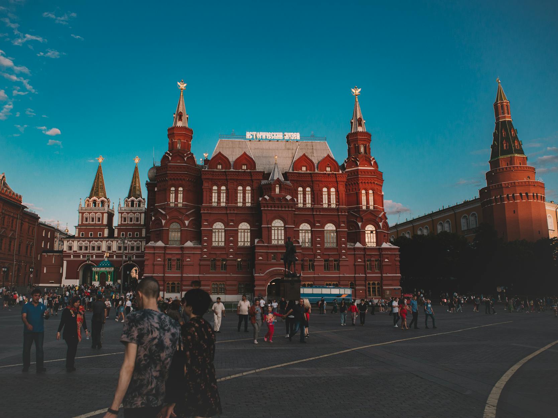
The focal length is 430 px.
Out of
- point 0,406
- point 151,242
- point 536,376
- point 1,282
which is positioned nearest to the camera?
point 0,406

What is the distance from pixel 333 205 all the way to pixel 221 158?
1816 cm

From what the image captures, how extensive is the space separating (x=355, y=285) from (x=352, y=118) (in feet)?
89.0

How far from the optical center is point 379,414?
7.78 m

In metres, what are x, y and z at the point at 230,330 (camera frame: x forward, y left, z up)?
(24.60, 2.80, -6.99)

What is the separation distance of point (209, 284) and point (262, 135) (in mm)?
25611

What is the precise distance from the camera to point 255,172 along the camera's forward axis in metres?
63.1

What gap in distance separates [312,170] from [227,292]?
22369 mm

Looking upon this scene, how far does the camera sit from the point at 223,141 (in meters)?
68.7

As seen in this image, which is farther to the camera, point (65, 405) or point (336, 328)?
point (336, 328)

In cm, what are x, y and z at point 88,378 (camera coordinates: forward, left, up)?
(1048, 473, -422)

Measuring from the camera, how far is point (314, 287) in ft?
180

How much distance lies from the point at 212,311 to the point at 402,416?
526 inches

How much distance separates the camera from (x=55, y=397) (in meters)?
8.59

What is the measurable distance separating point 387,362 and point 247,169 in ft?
173

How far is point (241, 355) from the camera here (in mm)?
14632

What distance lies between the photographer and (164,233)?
5954cm

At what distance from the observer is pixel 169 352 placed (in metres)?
4.68

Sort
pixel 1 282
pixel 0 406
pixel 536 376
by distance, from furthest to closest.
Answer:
pixel 1 282 → pixel 536 376 → pixel 0 406

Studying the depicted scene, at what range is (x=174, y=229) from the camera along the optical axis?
60452mm

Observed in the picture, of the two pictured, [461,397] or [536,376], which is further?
[536,376]

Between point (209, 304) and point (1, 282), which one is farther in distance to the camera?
point (1, 282)

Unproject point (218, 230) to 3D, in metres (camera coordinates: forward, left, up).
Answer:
(60.52, 8.59, -2.99)
